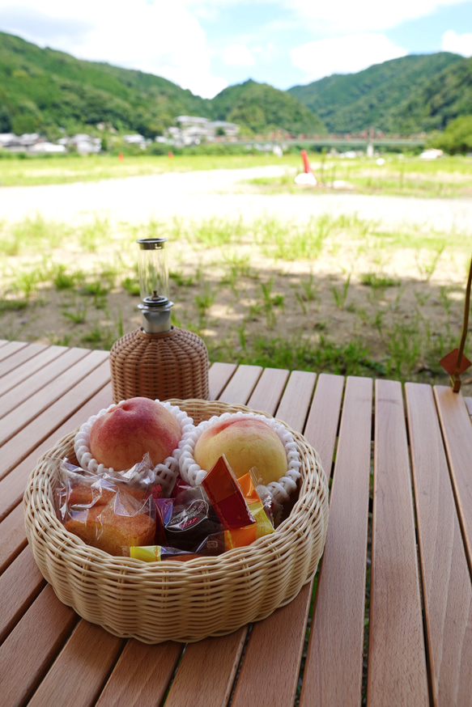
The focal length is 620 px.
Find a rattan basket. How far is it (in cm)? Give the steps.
Pixel: (174, 582)
Edges: (40, 567), (320, 555)
Size in pixels = √((320 - 40)² + (567 - 555)²) = 280 px
Real size ≈ 20.6 cm
Depth = focal length × real size / size in pixels = 620 × 20.6 / 280 = 45.6 cm
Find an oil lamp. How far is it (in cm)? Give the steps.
Pixel: (157, 341)
Edges: (149, 238), (162, 400)
Size in pixels = √((162 - 149)² + (400 - 238)²) = 163 px
Real size ≈ 20.3 cm
Depth = focal length × real size / size in pixels = 620 × 20.3 / 163 = 77.2 cm
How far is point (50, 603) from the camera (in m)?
0.504
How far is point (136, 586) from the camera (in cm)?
43.4
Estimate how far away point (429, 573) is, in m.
0.543
